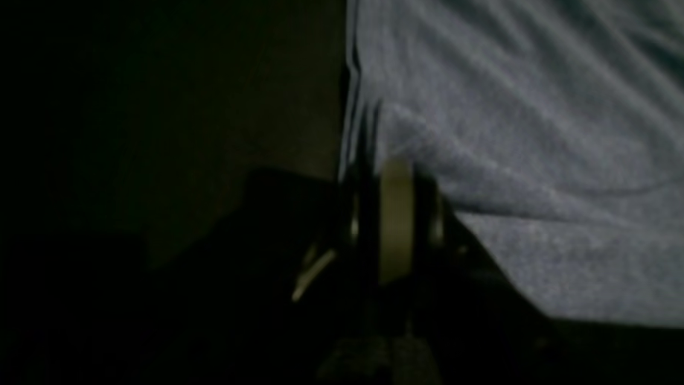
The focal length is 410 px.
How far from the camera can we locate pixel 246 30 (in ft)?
0.737

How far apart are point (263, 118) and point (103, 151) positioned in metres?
0.070

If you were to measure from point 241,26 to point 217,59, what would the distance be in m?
0.025

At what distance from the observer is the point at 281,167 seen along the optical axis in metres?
0.197

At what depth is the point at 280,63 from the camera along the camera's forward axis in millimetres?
221

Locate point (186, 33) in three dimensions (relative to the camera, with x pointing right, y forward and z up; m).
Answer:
(-0.077, 0.217, 0.079)

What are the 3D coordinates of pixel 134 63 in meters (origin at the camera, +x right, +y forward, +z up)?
(-0.097, 0.206, 0.060)

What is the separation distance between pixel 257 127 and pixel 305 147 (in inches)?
0.96

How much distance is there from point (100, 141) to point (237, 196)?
0.062 meters

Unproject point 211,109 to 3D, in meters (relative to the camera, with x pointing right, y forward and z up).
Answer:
(-0.062, 0.204, 0.039)

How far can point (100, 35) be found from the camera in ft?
0.681

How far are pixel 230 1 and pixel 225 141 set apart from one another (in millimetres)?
84

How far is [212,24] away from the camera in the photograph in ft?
0.728

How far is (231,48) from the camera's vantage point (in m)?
0.219

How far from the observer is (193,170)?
0.191 metres

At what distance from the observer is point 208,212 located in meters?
0.184

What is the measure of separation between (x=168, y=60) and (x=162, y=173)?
0.059 meters

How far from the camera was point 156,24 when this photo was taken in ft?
0.708
